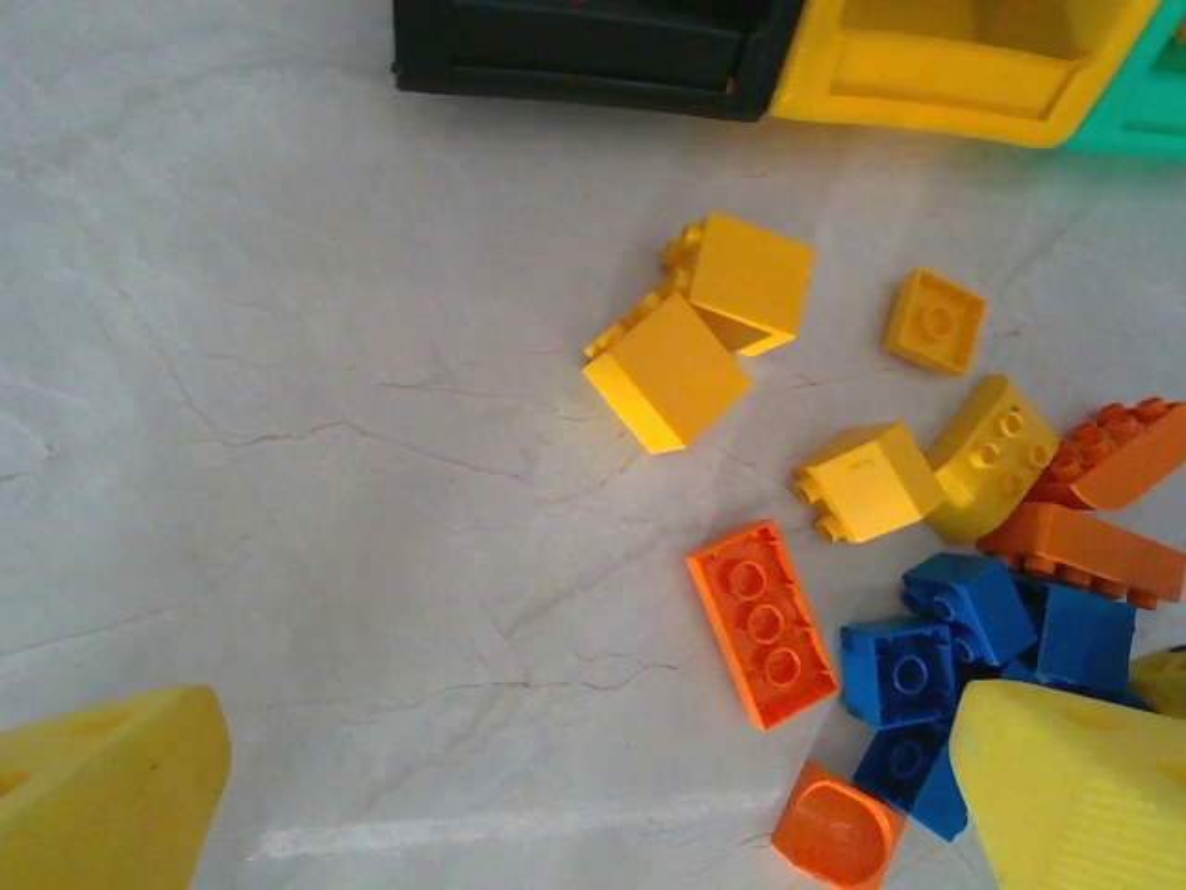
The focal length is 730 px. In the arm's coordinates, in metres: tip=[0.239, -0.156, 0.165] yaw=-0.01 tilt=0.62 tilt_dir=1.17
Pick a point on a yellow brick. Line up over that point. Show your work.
Yellow brick: pixel (871, 483)
Where the gripper would land: (463, 608)
Offset right in the image ≈ 0.132 m
Offset up in the image ≈ 0.039 m
Image right, in the arm's axes = (cos(yaw), sin(yaw)) = (cos(-0.01), sin(-0.01)) = (1.000, -0.010)
Image up, in the arm's axes = (-sin(yaw), cos(yaw)) = (0.010, 1.000)
Move = offset right × image right + offset up × image up = 0.132 × (1.000, -0.010) + 0.039 × (0.010, 1.000) = (0.132, 0.038) m
New position = tip + move = (0.239, -0.156) + (0.132, 0.038) = (0.371, -0.118) m
Length of the move = √(0.132² + 0.038²) = 0.137 m
Already lined up (within 0.02 m)? 0.137 ≥ 0.02, so no
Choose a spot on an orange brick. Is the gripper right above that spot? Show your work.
Orange brick: pixel (1125, 449)
Where the gripper would land: (463, 608)
Offset right in the image ≈ 0.233 m
Offset up in the image ≈ 0.051 m
Image right, in the arm's axes = (cos(yaw), sin(yaw)) = (cos(-0.01), sin(-0.01)) = (1.000, -0.010)
Image up, in the arm's axes = (-sin(yaw), cos(yaw)) = (0.010, 1.000)
Move = offset right × image right + offset up × image up = 0.233 × (1.000, -0.010) + 0.051 × (0.010, 1.000) = (0.234, 0.049) m
New position = tip + move = (0.239, -0.156) + (0.234, 0.049) = (0.473, -0.107) m
Length of the move = √(0.234² + 0.049²) = 0.239 m
Lined up (within 0.02 m)? 0.239 ≥ 0.02, so no
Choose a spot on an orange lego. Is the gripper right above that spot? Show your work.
Orange lego: pixel (747, 583)
Where the gripper would land: (463, 608)
Offset right in the image ≈ 0.094 m
Offset up in the image ≈ 0.006 m
Image right, in the arm's axes = (cos(yaw), sin(yaw)) = (cos(-0.01), sin(-0.01)) = (1.000, -0.010)
Image up, in the arm's axes = (-sin(yaw), cos(yaw)) = (0.010, 1.000)
Move = offset right × image right + offset up × image up = 0.094 × (1.000, -0.010) + 0.006 × (0.010, 1.000) = (0.094, 0.005) m
New position = tip + move = (0.239, -0.156) + (0.094, 0.005) = (0.333, -0.151) m
Length of the move = √(0.094² + 0.005²) = 0.094 m
Lined up (within 0.02 m)? 0.094 ≥ 0.02, so no
